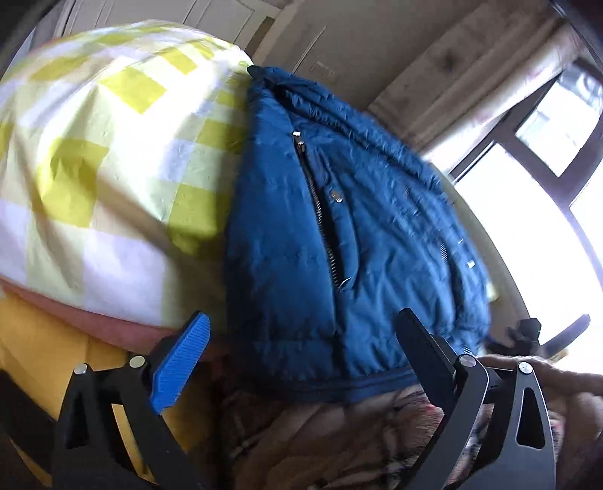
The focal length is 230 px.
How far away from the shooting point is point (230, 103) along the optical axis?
247 mm

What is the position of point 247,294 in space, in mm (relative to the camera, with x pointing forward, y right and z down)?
(136, -33, 26)

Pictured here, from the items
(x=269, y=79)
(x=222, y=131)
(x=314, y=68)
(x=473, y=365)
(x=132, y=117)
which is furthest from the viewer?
(x=314, y=68)

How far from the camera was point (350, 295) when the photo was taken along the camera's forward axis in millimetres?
161

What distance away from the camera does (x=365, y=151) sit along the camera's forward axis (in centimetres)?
32.5

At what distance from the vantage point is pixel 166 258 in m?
0.127

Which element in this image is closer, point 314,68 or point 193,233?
point 193,233

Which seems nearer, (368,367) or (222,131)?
(368,367)

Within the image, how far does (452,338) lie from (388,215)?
169mm

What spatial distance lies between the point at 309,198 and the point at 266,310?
0.095 metres

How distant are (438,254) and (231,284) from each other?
241mm

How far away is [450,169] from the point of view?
113.4 centimetres

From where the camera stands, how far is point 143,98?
131 mm

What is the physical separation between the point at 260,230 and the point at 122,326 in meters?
0.115

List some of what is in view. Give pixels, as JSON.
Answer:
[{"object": "tan plaid blanket", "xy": [320, 437]}]

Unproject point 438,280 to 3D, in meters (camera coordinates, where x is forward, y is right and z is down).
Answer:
(0.221, 0.148, 0.032)

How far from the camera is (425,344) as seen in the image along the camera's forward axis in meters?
0.080

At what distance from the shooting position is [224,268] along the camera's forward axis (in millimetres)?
141
